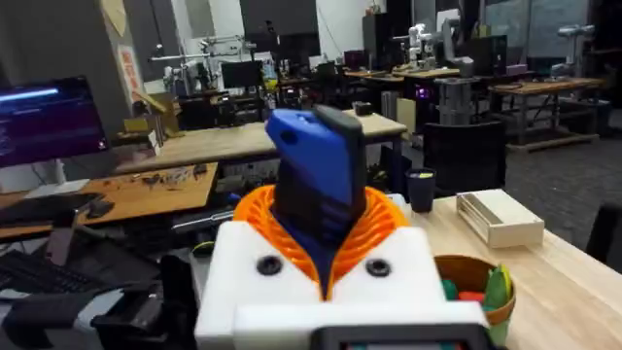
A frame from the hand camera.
Checking the point at (300, 48) against the point at (231, 142), the one with less depth is the point at (231, 142).
In this image, the point at (111, 60) is behind the point at (129, 300) by roughly 2.66 m.
The point at (553, 274) sits 0.66 m from the camera.
Between the point at (490, 156) and the point at (54, 315), the more distant from the lens is the point at (490, 156).
Between the point at (231, 142) and the point at (490, 156), the distance is 1.74 m.
